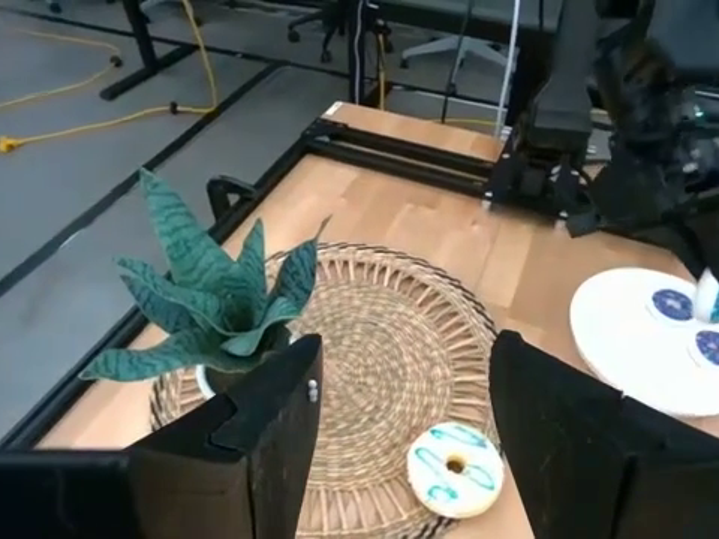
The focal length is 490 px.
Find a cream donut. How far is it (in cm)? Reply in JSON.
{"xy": [454, 463], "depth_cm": 43.4}
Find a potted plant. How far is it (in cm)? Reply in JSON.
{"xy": [220, 315], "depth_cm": 38.3}
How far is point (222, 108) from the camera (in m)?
2.778
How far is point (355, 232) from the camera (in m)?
0.683
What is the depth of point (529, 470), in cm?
8.7
